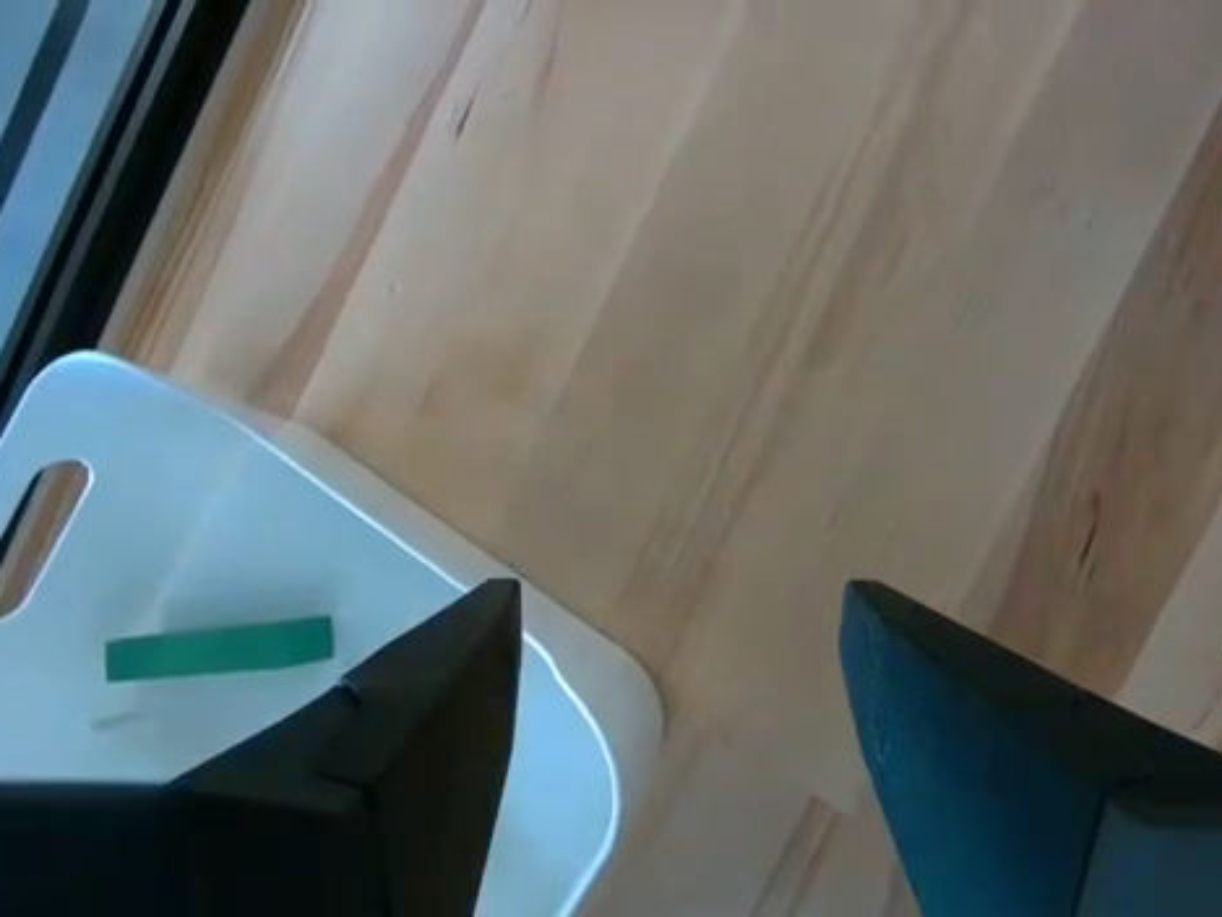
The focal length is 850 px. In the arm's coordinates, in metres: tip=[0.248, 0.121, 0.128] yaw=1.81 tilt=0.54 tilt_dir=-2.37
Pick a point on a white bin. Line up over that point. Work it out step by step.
White bin: at (558, 756)
Going straight down, the gripper lands at: (799, 594)
Gap right in the image ≈ -0.074 m
Gap up in the image ≈ -0.050 m
Image right, in the arm's axes = (cos(yaw), sin(yaw)) = (cos(1.81), sin(1.81)) = (-0.237, 0.972)
Image up, in the arm's axes = (-sin(yaw), cos(yaw)) = (-0.972, -0.237)
Move = gap right × image right + gap up × image up = -0.074 × (-0.237, 0.972) + (-0.050) × (-0.972, -0.237) = (0.066, -0.060) m
New position = tip + move = (0.248, 0.121) + (0.066, -0.060) = (0.314, 0.061) m
Length of the move = √(0.066² + (-0.060)²) = 0.089 m
Already lined up (within 0.02 m)? 0.089 ≥ 0.02, so no
